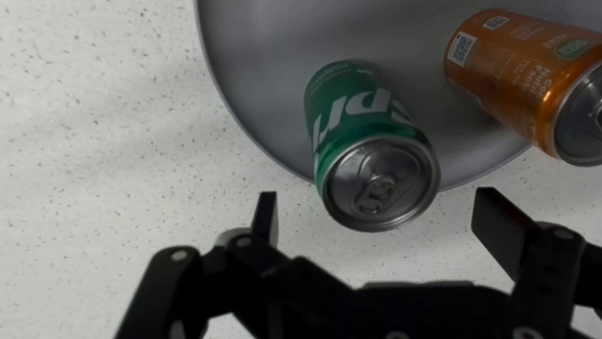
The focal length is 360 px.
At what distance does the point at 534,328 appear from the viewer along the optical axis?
0.230 ft

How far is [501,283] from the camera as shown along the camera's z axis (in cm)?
36.6

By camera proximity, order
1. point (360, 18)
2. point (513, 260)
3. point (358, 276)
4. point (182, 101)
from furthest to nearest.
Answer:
point (358, 276), point (182, 101), point (360, 18), point (513, 260)

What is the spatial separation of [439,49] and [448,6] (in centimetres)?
2.6

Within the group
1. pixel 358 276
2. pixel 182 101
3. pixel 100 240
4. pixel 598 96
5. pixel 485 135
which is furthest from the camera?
pixel 358 276

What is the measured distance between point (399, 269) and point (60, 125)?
30.0cm

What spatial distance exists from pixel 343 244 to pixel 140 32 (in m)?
0.226

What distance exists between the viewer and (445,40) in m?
0.234

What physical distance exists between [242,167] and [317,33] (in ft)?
0.363

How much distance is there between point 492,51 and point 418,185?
0.091 metres

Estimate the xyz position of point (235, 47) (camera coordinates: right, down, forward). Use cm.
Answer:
(-4.0, -7.4, 22.2)

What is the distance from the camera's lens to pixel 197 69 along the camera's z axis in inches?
9.29

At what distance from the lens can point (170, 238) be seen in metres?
0.304

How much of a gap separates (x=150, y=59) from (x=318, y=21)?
10.8cm

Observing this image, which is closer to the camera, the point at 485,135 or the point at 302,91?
the point at 302,91

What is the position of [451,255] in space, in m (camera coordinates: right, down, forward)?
(0.142, 0.080, 0.341)

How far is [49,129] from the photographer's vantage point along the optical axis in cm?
24.9

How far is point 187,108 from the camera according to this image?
24.9 cm

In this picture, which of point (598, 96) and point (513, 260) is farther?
point (598, 96)

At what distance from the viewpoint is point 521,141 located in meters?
0.269

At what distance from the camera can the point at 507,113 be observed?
18.2 cm

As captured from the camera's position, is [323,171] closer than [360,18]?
Yes

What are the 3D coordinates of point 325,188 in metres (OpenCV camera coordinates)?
(0.010, 0.008, 0.156)
